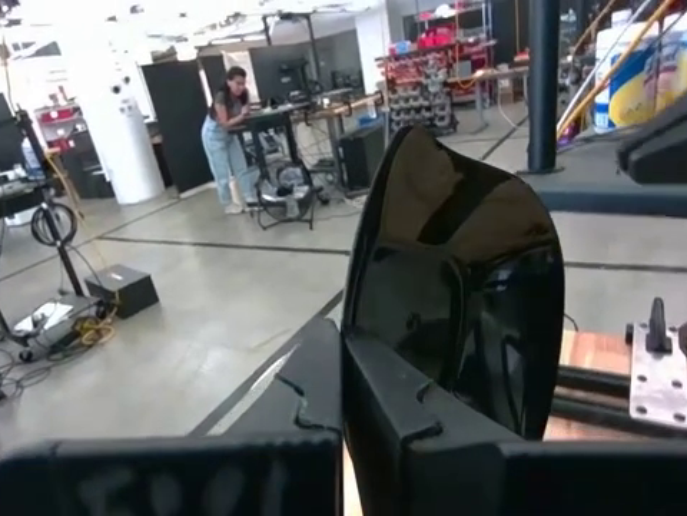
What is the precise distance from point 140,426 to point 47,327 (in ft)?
3.755

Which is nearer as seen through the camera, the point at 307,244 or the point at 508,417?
the point at 508,417

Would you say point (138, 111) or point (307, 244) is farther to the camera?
point (138, 111)

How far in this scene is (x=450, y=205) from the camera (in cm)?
13.3

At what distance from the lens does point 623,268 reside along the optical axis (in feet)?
8.429

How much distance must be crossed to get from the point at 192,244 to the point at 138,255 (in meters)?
0.494

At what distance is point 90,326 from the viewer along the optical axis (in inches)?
110.61

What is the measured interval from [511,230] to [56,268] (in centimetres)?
429.6

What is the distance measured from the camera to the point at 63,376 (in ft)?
7.978

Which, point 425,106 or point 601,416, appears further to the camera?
point 425,106

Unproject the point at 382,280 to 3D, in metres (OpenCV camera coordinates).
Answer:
(0.010, 0.006, 0.121)

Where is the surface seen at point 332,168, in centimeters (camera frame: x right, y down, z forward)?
(-11.9, -89.7, 467.6)

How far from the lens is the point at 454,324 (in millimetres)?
142

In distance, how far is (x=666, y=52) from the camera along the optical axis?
0.987 m

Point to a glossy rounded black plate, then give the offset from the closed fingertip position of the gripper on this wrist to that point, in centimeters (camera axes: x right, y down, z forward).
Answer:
(457,287), offset (3.3, -1.1, 3.2)

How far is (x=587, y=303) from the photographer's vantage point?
233.0cm

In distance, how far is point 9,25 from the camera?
4.182 m

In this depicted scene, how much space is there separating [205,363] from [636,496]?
2.487 m
